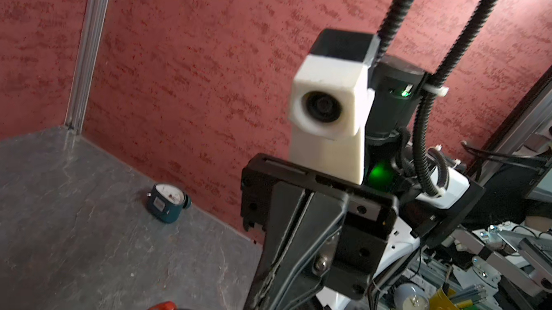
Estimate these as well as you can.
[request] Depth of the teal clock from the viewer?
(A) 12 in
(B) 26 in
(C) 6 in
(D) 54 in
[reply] B
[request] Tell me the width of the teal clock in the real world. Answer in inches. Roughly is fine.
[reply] 3 in
